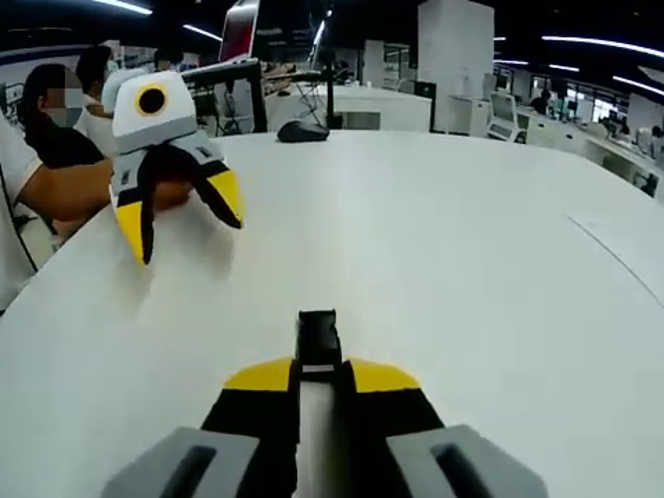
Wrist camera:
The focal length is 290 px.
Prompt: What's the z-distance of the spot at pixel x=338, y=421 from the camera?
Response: 111 mm

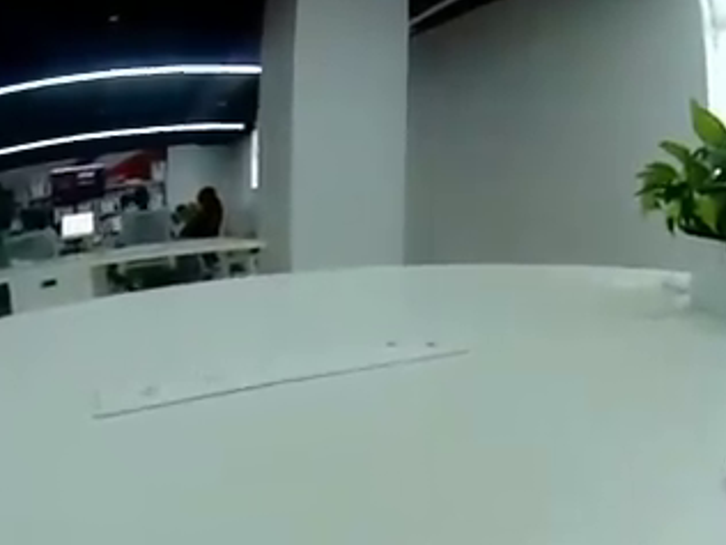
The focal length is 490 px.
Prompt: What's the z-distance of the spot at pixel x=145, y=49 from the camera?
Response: 3651 mm

